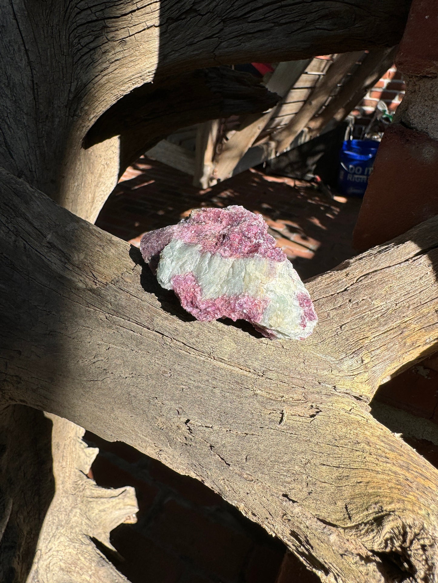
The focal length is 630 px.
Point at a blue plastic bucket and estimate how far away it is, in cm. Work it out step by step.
Location: (356, 166)
Opposite edges: (348, 196), (363, 140)
Apparent span = √((363 − 348)² + (196 − 140)²) = 58 px
Physical span ≈ 31.0 cm
Depth = focal length × physical span ÷ apparent span = 630 × 31.0 ÷ 58 = 336.7 cm
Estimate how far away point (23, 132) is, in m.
1.305
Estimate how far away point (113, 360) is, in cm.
112.4
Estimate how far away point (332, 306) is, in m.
1.185
